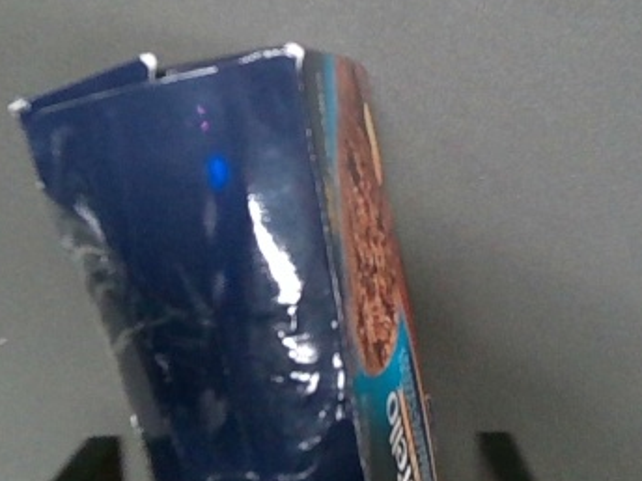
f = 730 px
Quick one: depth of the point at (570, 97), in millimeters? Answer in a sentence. It's about 224 mm away.
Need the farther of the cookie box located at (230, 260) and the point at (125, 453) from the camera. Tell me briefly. Looks like the point at (125, 453).
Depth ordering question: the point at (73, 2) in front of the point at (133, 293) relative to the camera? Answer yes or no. No.
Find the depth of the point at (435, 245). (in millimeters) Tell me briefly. About 241 mm from the camera.
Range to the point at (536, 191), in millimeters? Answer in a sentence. It's about 232 mm away.
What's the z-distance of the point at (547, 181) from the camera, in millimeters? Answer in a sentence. I'd estimate 231 mm.
